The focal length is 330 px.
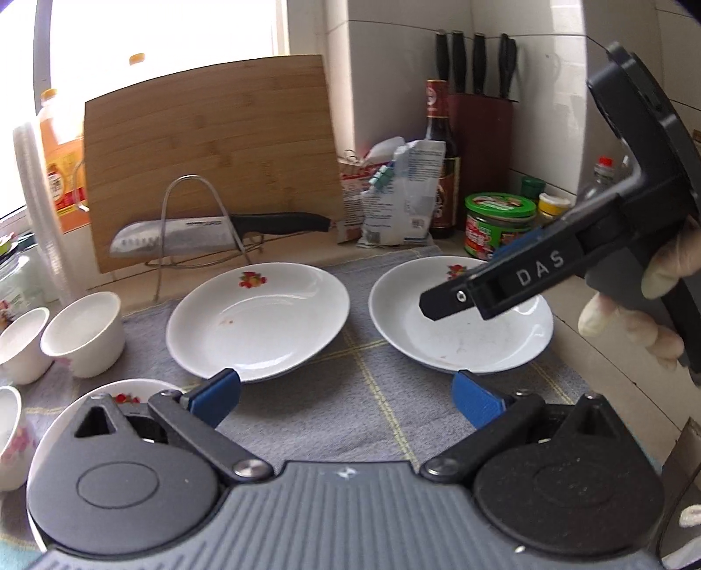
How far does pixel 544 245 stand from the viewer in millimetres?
114

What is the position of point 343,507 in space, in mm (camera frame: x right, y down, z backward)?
(-1, 38, -49)

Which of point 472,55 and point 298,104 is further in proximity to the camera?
point 472,55

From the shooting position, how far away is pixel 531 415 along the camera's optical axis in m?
0.078

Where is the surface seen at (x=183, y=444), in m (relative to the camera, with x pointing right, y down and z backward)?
(-0.042, 0.039, -0.070)

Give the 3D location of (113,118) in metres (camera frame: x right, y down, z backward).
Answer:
(-0.311, -0.231, -0.301)

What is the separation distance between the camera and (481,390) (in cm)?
11.1

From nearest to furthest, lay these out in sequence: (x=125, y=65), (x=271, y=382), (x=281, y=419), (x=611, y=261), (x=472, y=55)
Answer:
(x=611, y=261) < (x=281, y=419) < (x=271, y=382) < (x=125, y=65) < (x=472, y=55)

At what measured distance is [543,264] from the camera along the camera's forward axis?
0.116 meters

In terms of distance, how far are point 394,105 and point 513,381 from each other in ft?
1.458

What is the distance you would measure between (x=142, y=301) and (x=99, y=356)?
14.8 cm

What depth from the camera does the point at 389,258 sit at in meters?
0.432

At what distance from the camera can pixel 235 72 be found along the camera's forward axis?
1.123 feet

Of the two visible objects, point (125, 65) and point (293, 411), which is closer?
point (293, 411)

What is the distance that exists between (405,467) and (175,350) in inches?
10.10

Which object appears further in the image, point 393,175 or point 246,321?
point 393,175

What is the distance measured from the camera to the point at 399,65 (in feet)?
1.419

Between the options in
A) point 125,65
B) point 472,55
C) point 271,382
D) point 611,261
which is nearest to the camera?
point 611,261

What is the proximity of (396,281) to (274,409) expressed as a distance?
0.594 ft

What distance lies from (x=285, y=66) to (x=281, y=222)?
0.222 m

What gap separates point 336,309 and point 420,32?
48.2 cm

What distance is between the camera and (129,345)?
11.99 inches

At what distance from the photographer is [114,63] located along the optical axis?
0.314 metres
